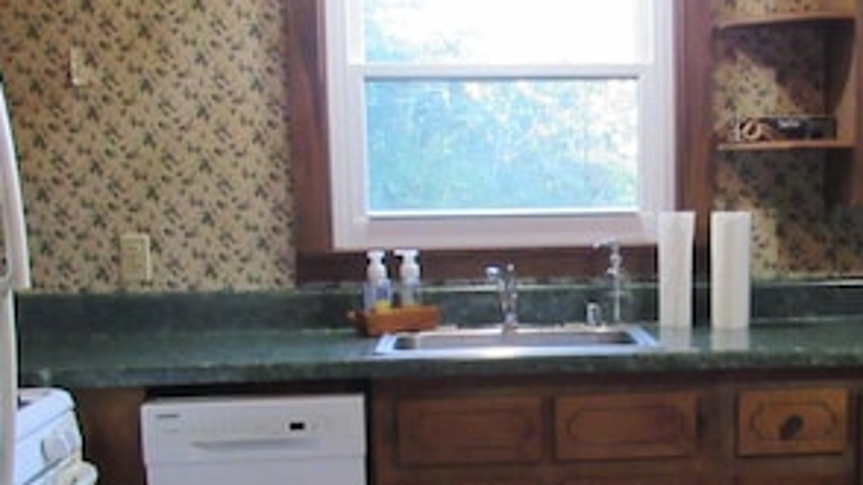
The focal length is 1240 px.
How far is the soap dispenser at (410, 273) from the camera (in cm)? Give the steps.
Edges: (409, 248), (408, 306)
Actual size ≈ 14.6 cm
Size in pixels = √((409 - 408)² + (306 - 248)²) = 58 px
Distance = focal length · actual size / size in pixels = 1240 · 14.6 / 58 = 312.1 cm
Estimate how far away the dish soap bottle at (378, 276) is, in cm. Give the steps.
Edges: (378, 248), (378, 311)
Actual size ≈ 15.7 cm
Size in pixels = 311 - 248 = 63 px
Distance = focal length · actual size / size in pixels = 1240 · 15.7 / 63 = 309.0 cm
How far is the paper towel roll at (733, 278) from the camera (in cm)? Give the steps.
Edges: (731, 210), (731, 331)
Actual size ≈ 30.8 cm
Size in pixels = 331 - 210 = 121 px
Distance = focal length · actual size / size in pixels = 1240 · 30.8 / 121 = 315.6 cm
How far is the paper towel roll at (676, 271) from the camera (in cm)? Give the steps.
Edges: (676, 210), (673, 331)
Actual size ≈ 30.8 cm
Size in pixels = √((676 - 673)² + (331 - 210)²) = 121 px
Distance = focal length · actual size / size in pixels = 1240 · 30.8 / 121 = 315.6 cm
